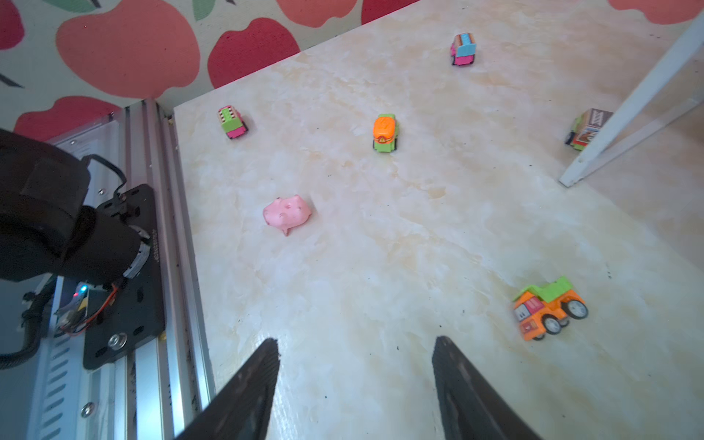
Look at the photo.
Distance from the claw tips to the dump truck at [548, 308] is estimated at 173 millimetres.
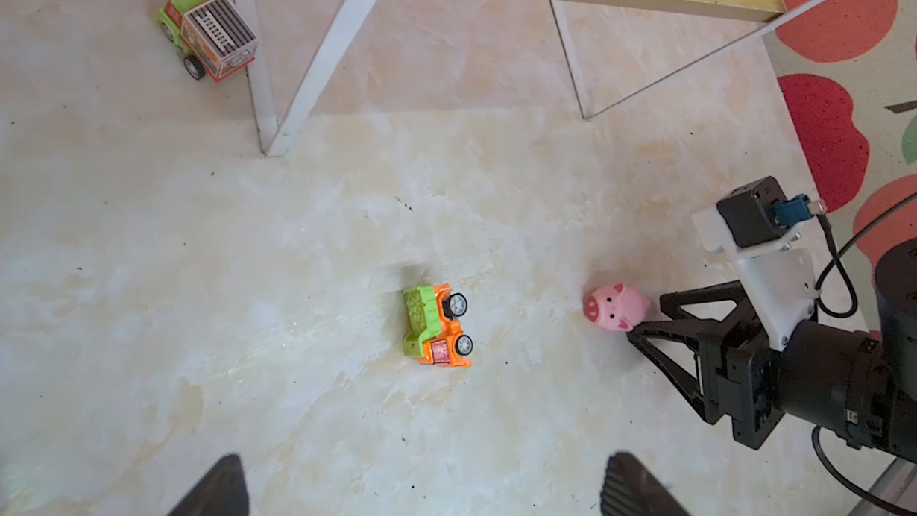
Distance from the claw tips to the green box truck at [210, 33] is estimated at 234 millimetres.
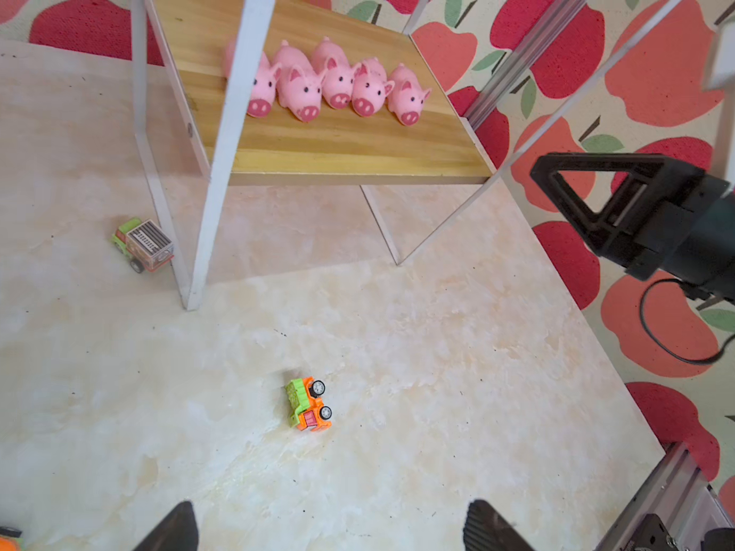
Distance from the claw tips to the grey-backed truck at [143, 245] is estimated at 287 millimetres.
